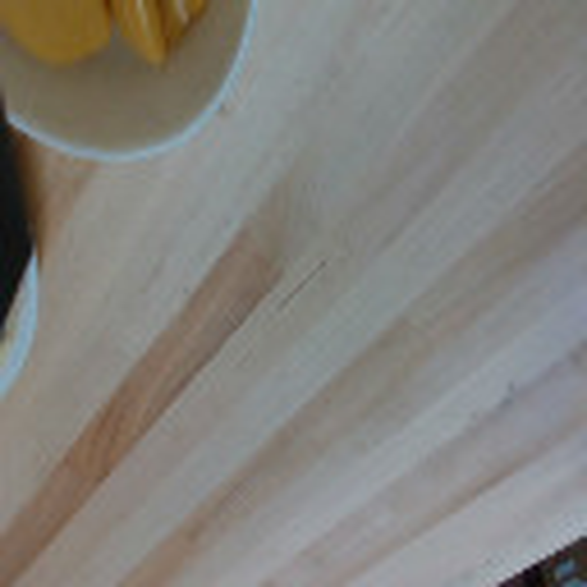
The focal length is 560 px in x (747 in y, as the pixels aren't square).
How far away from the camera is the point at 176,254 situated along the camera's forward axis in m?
0.290

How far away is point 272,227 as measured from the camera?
28.2cm

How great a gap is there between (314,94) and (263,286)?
0.296 feet

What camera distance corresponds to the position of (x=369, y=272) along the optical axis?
0.301 metres

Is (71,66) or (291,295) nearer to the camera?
(71,66)

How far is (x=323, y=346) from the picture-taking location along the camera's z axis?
331mm

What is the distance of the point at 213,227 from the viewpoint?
0.922ft

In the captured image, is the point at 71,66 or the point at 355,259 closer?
the point at 71,66

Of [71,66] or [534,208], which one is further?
[534,208]

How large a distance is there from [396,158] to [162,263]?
125mm

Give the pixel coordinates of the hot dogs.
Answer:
(126, 25)

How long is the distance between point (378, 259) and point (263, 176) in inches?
2.81

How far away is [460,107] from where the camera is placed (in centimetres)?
25.0

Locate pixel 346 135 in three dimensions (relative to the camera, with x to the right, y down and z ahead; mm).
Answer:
(23, -53, 255)

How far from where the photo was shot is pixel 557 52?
0.777 feet

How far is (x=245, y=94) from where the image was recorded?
24.2 cm

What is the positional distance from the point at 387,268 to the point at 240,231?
0.079 meters

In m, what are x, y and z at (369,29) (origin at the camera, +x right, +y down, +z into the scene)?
(0.030, -0.079, 0.229)
